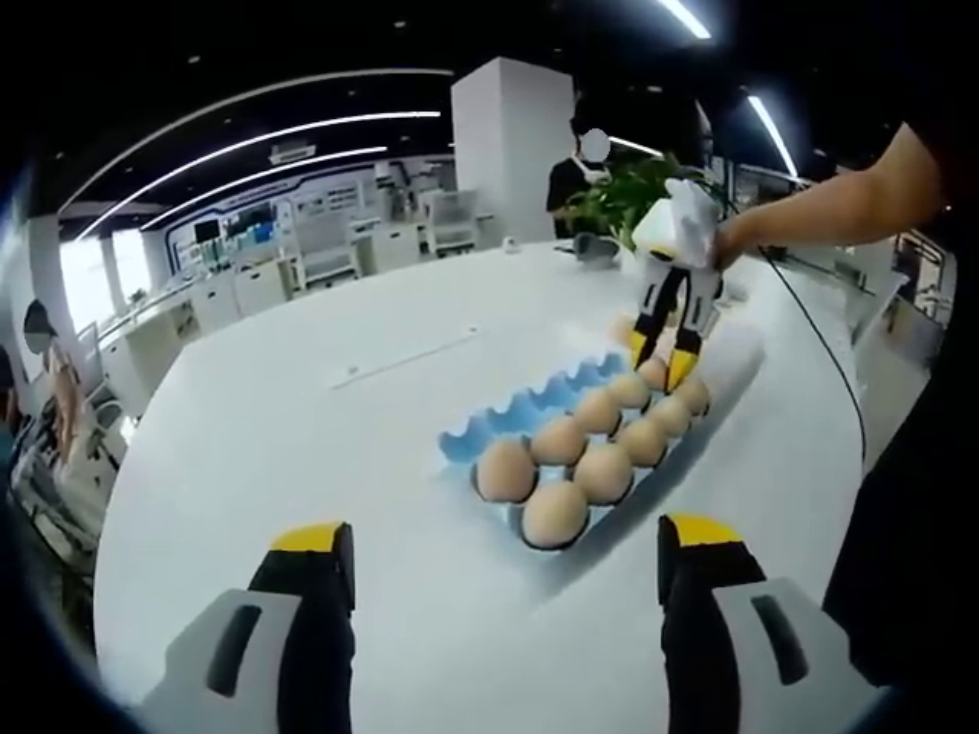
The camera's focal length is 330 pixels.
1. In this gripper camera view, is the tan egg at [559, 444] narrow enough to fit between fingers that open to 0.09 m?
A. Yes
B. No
A
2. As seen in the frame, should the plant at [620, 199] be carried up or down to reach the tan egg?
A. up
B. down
B
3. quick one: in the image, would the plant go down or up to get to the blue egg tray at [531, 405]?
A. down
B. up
A
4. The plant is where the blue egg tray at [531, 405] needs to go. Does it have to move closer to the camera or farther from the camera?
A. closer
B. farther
B
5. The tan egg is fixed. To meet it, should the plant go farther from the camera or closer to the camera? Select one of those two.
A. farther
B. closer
B
